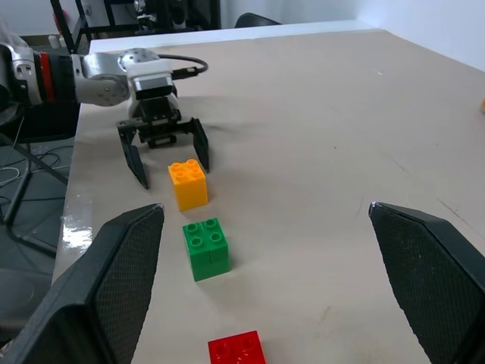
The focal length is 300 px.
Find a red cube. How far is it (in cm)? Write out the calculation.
Pixel: (237, 350)
Opposite edges: (208, 347), (262, 347)
Apparent size = 262 - 208 = 54 px
Real size: about 3.1 cm
Depth = focal length * real size / apparent size = 300 * 3.1 / 54 = 17.2 cm
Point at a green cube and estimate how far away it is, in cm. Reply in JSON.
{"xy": [206, 246], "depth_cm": 22.2}
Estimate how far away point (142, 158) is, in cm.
36.8
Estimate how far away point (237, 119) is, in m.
0.44
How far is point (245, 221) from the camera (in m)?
0.29
